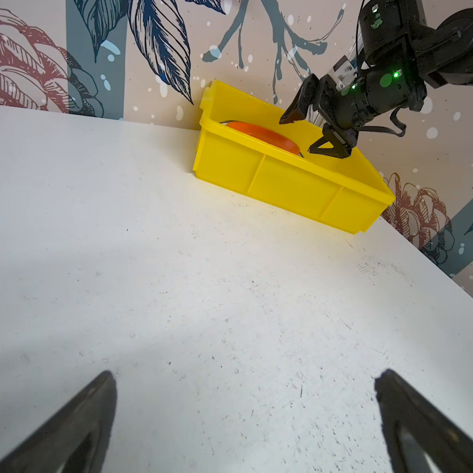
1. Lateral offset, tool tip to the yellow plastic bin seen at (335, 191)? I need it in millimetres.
right 157 millimetres
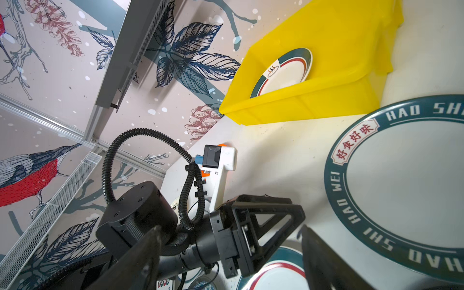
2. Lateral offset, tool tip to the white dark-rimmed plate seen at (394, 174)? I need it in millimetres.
right 198 millimetres
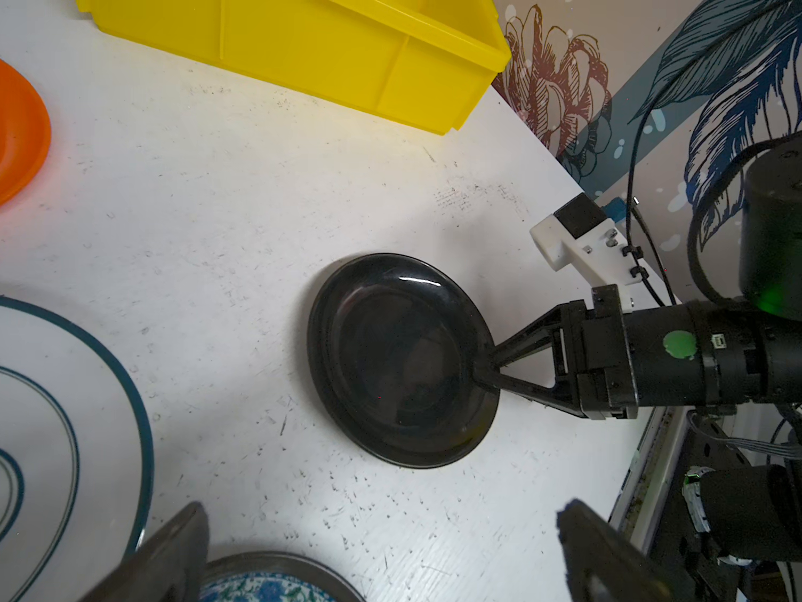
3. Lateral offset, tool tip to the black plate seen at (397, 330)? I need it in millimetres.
right 12 millimetres
